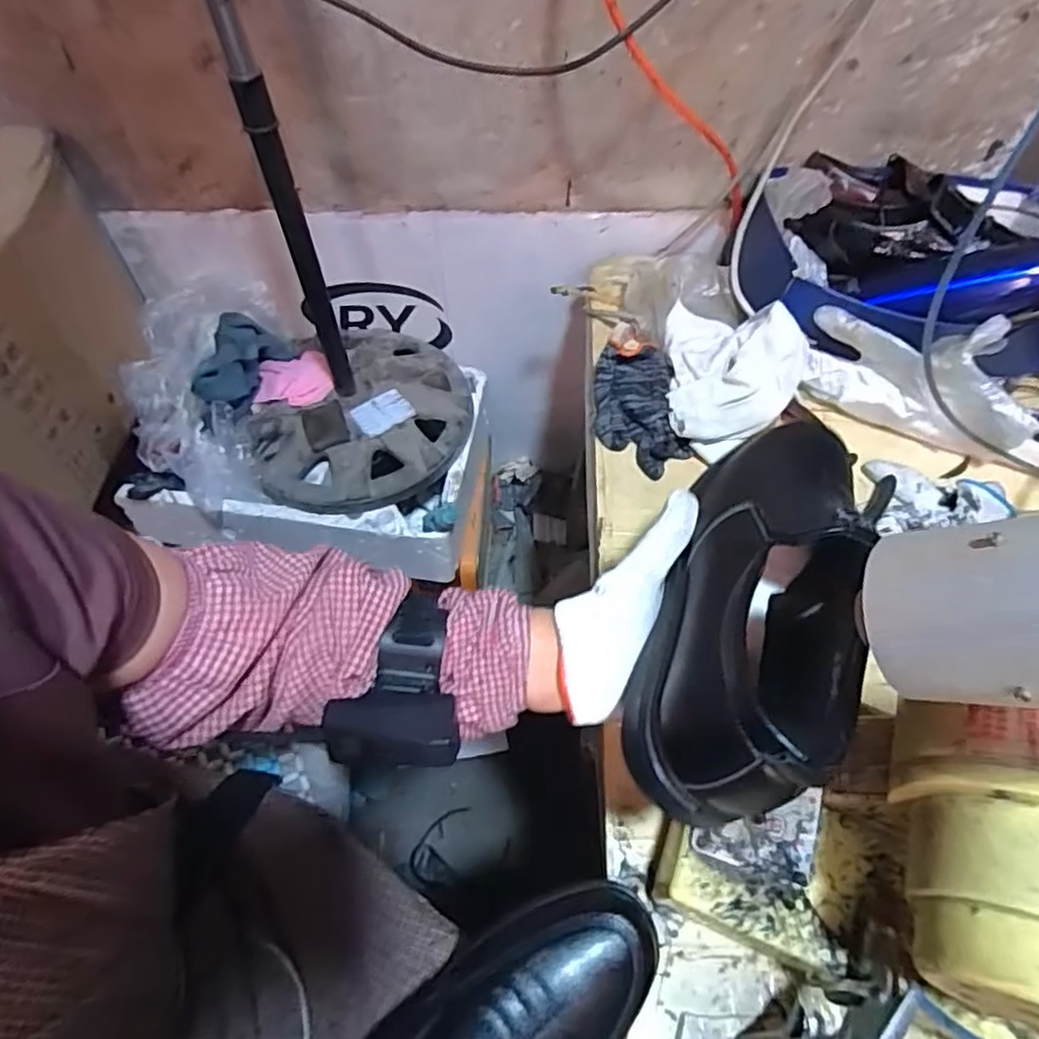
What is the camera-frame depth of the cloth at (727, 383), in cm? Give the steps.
Edge pixels: (709, 319), (709, 463)
Real span parallel to the image plane: about 14.0 cm
Span in the image = 463 - 319 = 144 px
Focal length: about 650 px
Distance = focal length * real span / span in the image = 650 * 14.0 / 144 = 63.2 cm
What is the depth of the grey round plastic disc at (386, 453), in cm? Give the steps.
Edge pixels: (249, 421), (474, 421)
Real span parallel to the image plane: about 27.9 cm
Span in the image = 474 - 249 = 225 px
Distance = focal length * real span / span in the image = 650 * 27.9 / 225 = 80.6 cm
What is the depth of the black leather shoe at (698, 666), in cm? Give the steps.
Edge pixels: (824, 425), (693, 826)
Real span parallel to the image plane: about 23.2 cm
Span in the image = sqrt((824 - 693)^2 + (826 - 425)^2) = 422 px
Distance = focal length * real span / span in the image = 650 * 23.2 / 422 = 35.7 cm
